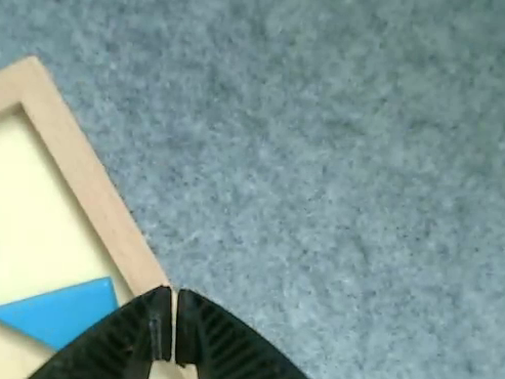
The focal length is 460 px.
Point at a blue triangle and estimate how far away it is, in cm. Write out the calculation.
Pixel: (54, 316)
Endpoints: (18, 330), (117, 303)
Size in pixels = sqrt((117 - 18)^2 + (330 - 303)^2) = 103 px
Physical size: about 2.8 cm
Distance = focal length * physical size / size in pixels = 460 * 2.8 / 103 = 12.5 cm
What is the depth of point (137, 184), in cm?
13.7
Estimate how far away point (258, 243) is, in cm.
14.1
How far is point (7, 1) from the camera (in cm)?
13.1
